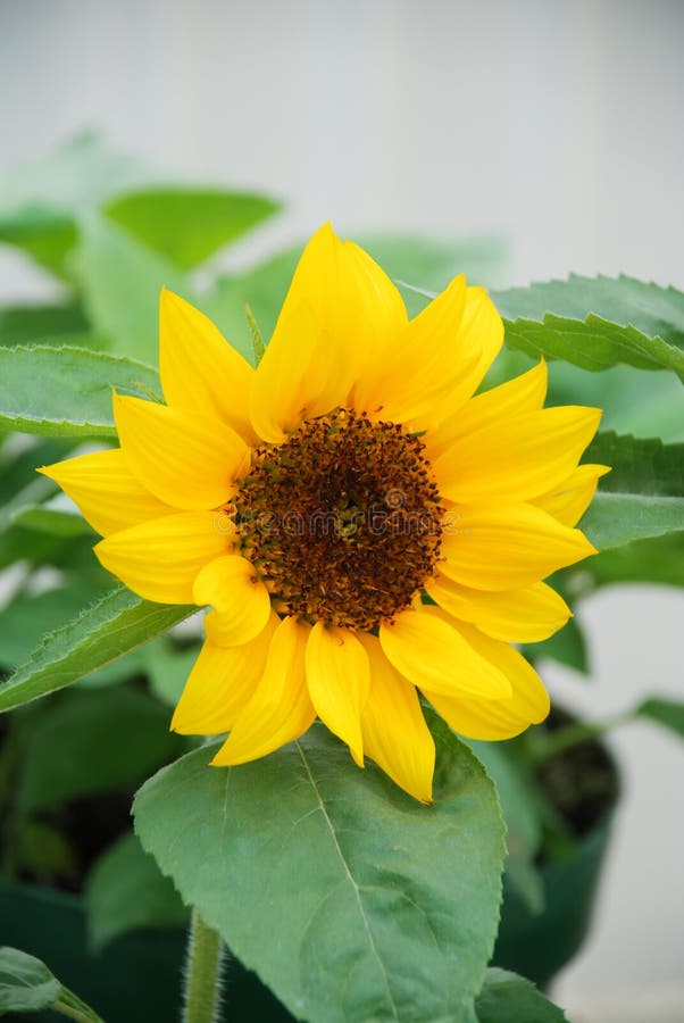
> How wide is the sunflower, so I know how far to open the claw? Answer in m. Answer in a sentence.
The real-world width of the sunflower is close to 0.114 m.
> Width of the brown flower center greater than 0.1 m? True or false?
False
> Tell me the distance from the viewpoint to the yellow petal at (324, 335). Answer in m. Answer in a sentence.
From the lens, the yellow petal at (324, 335) is about 0.376 m away.
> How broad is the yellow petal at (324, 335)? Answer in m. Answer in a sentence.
The width across the yellow petal at (324, 335) works out to 0.020 m.
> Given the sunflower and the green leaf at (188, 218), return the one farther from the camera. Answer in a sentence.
Between the sunflower and the green leaf at (188, 218), the greater distance from the camera belongs to the green leaf.
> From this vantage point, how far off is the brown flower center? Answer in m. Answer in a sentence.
By my estimate, the brown flower center is 0.404 m from the camera.
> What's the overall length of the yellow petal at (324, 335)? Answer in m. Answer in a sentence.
A ruler laid along the yellow petal at (324, 335) would read about 0.043 m.
